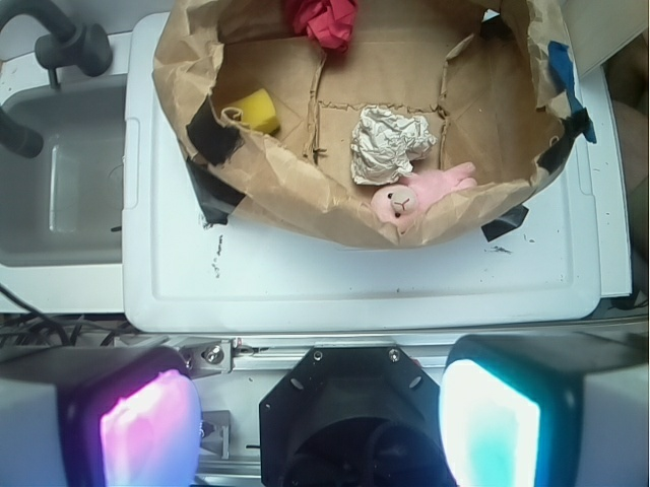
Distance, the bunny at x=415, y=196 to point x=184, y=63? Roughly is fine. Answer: Approximately 18 cm
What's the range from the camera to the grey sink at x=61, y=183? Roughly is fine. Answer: Approximately 37 cm
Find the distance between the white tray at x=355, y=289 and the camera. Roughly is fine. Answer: Approximately 28 cm
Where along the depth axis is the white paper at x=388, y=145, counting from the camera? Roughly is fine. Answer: Approximately 23 cm
